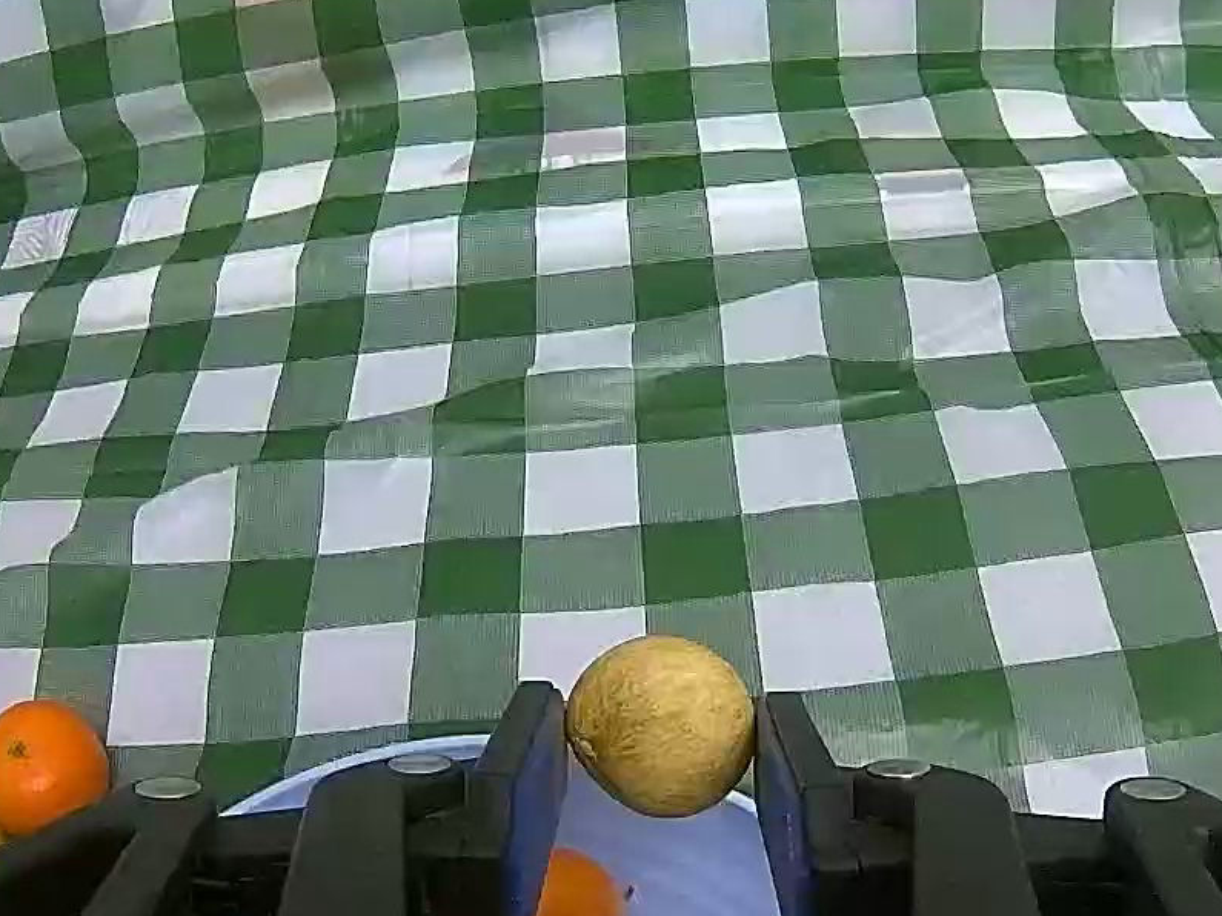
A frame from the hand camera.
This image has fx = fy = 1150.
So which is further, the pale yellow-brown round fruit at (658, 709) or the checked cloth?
the checked cloth
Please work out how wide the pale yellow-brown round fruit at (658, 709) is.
about 2.1 cm
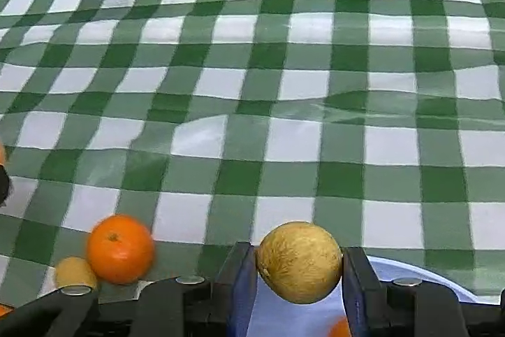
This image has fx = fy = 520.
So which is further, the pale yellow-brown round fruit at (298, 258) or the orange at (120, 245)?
the orange
